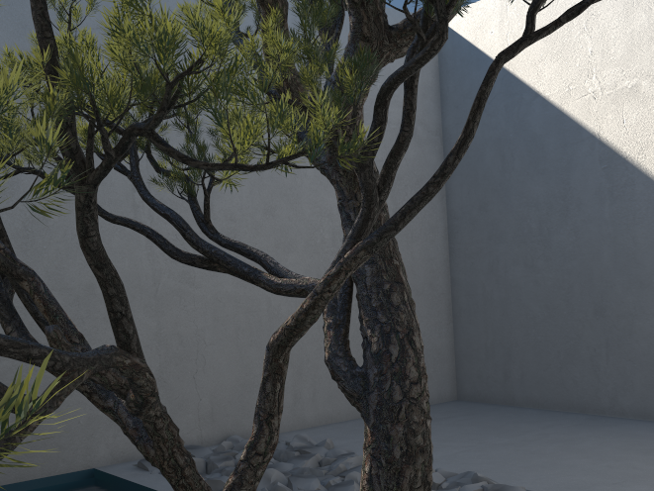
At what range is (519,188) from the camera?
5.73 meters

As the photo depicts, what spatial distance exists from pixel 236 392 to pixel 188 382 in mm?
327

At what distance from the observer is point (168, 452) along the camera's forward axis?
5.32 feet

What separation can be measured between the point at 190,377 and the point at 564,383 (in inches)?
91.8

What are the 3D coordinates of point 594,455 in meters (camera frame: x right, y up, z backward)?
(1.29, -1.02, -4.18)

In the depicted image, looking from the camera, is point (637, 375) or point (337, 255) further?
point (637, 375)

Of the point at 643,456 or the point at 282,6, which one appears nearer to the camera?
the point at 282,6

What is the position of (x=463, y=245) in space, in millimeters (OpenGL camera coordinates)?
(962, -4, -6140)

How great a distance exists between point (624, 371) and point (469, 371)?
126 centimetres

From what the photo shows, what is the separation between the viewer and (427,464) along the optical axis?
192 cm

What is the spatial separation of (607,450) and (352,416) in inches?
72.4

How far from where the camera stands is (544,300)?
5.58 m

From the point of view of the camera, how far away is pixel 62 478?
4485mm

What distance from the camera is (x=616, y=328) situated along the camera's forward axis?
203 inches

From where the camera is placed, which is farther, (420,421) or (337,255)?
(420,421)

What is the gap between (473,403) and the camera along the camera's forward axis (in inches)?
237

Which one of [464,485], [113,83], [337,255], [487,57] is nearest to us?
[113,83]

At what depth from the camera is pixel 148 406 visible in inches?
55.9

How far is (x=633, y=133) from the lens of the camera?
505 cm

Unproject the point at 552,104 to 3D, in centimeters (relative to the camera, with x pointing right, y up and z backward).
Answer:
(142, 89, -550)

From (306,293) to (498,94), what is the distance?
404 centimetres

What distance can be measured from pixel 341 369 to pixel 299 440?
2958mm

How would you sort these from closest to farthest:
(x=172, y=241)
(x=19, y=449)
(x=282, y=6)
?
(x=282, y=6)
(x=19, y=449)
(x=172, y=241)
